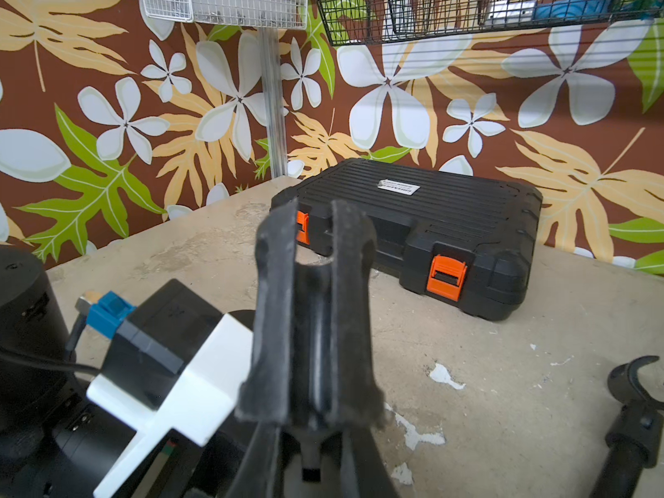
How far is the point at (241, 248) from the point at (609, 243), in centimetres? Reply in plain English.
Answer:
Straight-line distance, the point at (241, 248) to the point at (609, 243): 58.5 centimetres.
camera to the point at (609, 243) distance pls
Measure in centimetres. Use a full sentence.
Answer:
The camera sees the point at (609, 243) at a depth of 47.5 centimetres.
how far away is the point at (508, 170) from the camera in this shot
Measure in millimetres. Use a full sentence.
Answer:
In this image, the depth of the point at (508, 170) is roughly 513 millimetres.
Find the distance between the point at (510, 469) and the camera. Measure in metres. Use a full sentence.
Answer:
The range from the camera to the point at (510, 469) is 0.226 metres.
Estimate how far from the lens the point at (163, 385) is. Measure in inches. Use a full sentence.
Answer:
The point at (163, 385) appears at a camera distance of 3.4 inches.
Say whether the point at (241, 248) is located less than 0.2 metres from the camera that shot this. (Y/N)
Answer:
N
